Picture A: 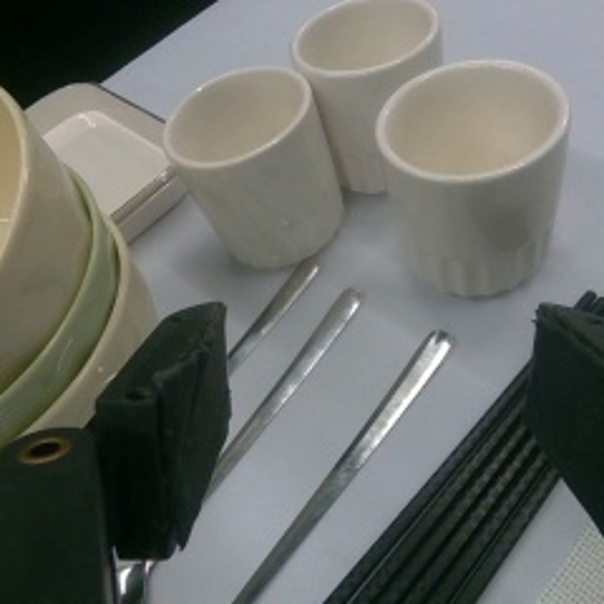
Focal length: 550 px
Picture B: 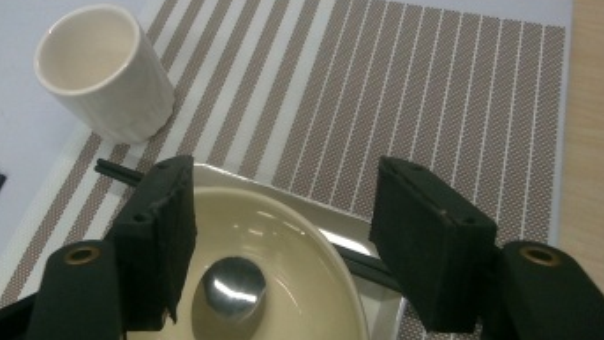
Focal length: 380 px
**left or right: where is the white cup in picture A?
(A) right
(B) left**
(A)

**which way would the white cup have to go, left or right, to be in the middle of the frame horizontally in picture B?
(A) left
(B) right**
(B)

